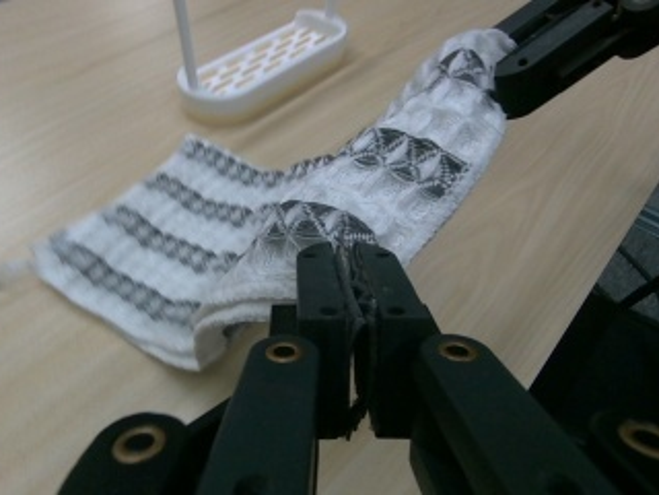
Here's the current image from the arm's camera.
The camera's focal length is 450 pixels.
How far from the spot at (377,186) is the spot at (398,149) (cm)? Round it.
2
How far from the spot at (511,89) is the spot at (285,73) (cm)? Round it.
23
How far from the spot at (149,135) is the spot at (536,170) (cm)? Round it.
28
